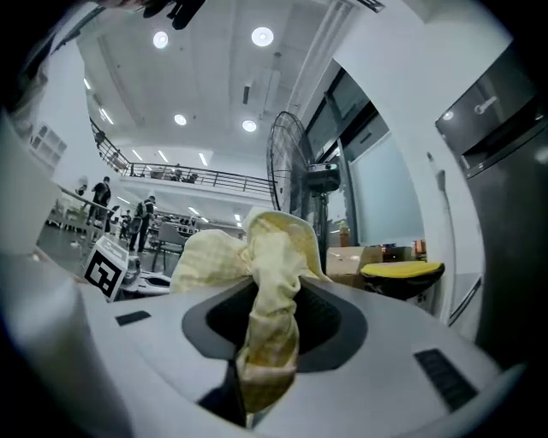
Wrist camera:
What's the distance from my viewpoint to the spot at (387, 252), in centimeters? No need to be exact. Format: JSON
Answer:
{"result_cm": 114}
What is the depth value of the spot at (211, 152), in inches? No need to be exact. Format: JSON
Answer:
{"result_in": 229}
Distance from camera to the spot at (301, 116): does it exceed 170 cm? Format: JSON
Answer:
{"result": true}
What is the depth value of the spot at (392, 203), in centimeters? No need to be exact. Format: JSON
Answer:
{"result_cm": 111}
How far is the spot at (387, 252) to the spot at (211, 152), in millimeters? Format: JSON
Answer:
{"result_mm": 7364}
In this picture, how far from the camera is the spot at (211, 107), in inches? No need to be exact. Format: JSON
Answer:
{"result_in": 150}
